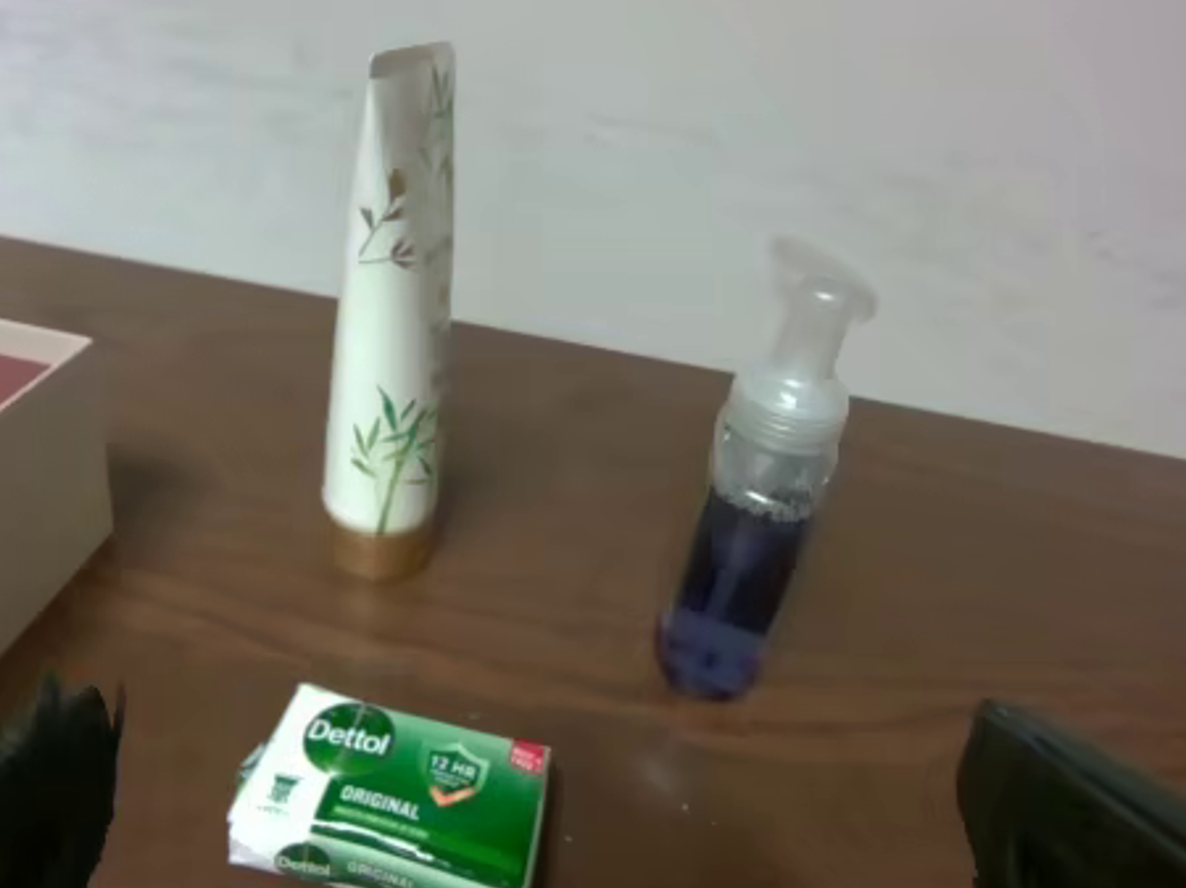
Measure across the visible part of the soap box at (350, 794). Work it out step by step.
True size ≈ 8.9 cm
Edge pixels: (243, 766), (539, 843)
Apparent size = √((539 - 243)² + (843 - 766)²) = 306 px
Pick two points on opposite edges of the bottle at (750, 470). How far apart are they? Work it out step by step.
True size ≈ 4.0 cm
Edge pixels: (711, 459), (823, 491)
Apparent size = √((823 - 711)² + (491 - 459)²) = 116 px
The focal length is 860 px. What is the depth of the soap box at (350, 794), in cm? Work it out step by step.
Distance from the camera = focal length × true size / apparent size = 860 × 8.9 / 306 = 25.0 cm
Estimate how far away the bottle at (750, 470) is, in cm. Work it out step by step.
Distance from the camera = focal length × true size / apparent size = 860 × 4.0 / 116 = 29.7 cm
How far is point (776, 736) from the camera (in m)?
0.328
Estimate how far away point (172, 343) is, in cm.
52.2
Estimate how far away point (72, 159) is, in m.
0.591
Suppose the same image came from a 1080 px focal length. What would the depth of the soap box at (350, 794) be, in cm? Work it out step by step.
Distance from the camera = focal length × true size / apparent size = 1080 × 8.9 / 306 = 31.4 cm
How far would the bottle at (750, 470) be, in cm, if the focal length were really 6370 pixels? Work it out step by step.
Distance from the camera = focal length × true size / apparent size = 6370 × 4.0 / 116 = 219.7 cm
